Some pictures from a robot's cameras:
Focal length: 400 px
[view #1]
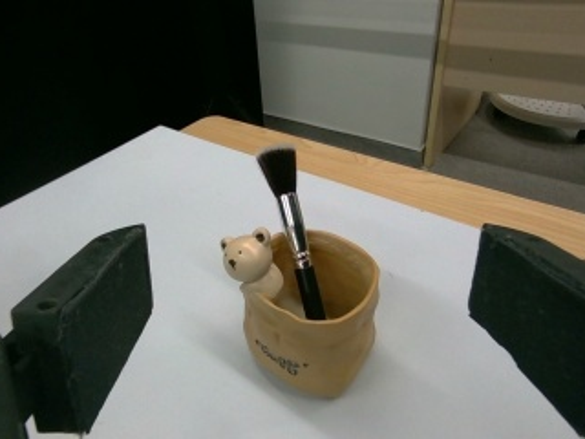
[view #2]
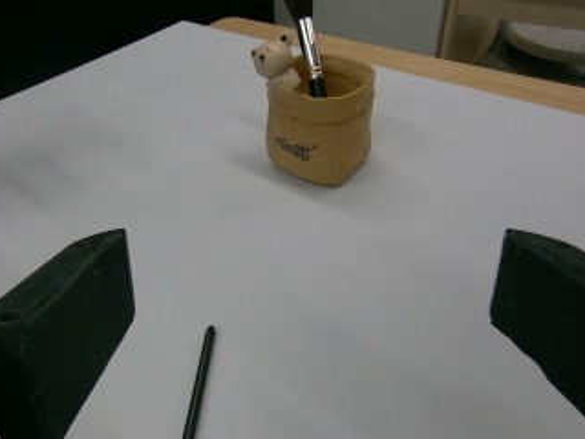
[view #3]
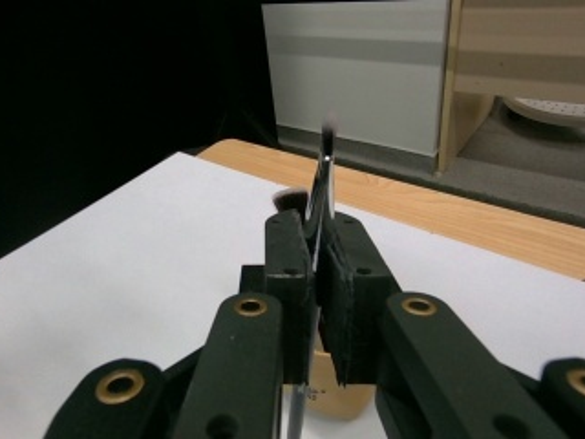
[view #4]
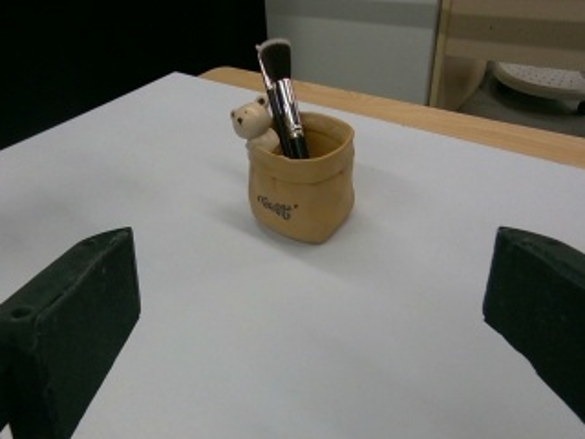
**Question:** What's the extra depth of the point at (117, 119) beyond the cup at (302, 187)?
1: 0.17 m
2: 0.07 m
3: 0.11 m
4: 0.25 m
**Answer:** 4

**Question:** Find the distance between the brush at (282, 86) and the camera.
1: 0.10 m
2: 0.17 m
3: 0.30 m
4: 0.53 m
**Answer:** 3

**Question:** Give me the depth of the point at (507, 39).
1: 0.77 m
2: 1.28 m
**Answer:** 2

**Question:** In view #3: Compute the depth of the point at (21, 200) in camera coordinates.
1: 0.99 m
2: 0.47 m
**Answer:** 1

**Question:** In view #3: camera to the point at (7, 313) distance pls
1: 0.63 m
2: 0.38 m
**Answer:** 2

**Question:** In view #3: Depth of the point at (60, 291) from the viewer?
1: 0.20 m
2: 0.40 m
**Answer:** 2

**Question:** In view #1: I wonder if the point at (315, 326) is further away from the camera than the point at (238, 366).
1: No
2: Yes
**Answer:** 1

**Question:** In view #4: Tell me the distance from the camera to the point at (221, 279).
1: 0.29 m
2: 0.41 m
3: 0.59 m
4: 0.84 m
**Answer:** 1

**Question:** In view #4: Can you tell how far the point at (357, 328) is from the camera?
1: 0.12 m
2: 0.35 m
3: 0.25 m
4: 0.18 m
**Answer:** 3

